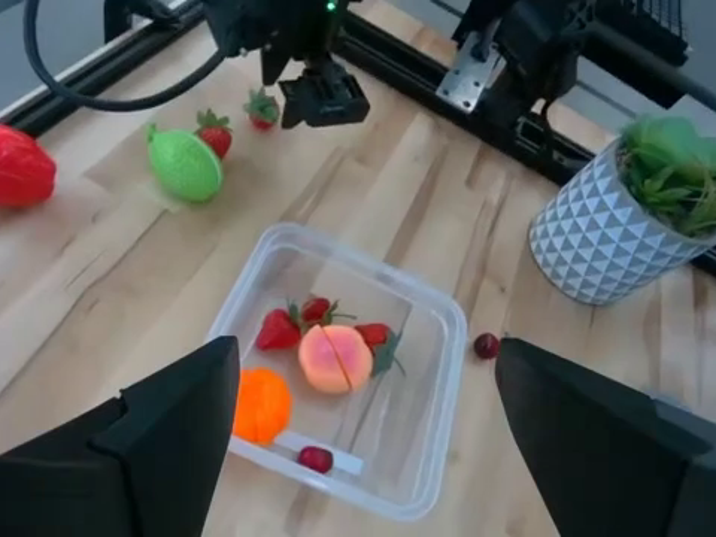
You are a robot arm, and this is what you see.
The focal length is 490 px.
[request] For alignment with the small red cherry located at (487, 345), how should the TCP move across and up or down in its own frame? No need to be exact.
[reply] 13 cm to the right, then 15 cm down
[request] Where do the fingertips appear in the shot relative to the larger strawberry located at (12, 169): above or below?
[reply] below
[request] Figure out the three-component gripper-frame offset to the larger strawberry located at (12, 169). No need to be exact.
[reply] 24 cm to the left, then 1 cm up, then 26 cm forward
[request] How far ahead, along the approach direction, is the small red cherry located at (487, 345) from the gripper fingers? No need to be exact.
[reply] approximately 29 cm
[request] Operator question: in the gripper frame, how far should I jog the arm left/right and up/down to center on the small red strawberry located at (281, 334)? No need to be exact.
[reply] 5 cm to the left, then 12 cm down
